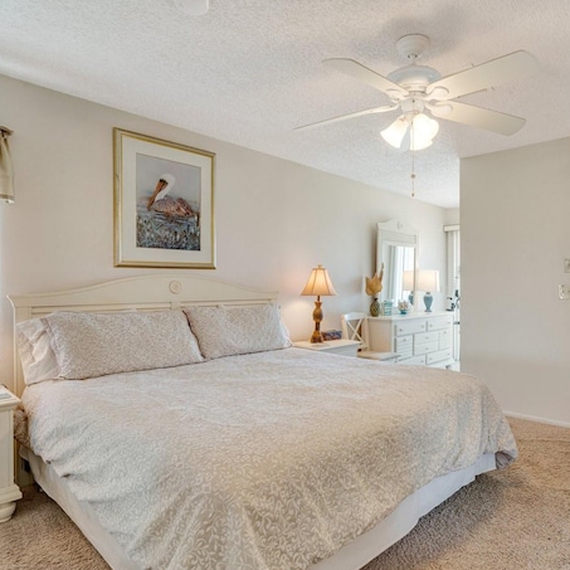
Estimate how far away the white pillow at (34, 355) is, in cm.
239.5
